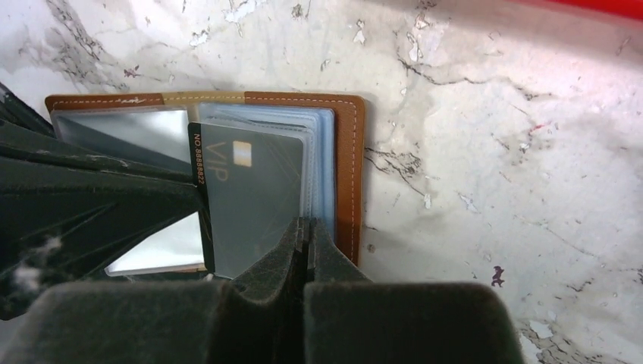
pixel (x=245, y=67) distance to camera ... 6 in
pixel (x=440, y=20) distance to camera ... 5 in
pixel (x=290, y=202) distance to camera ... 6 in
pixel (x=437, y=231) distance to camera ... 5 in
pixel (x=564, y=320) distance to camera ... 5 in
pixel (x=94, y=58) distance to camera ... 8 in
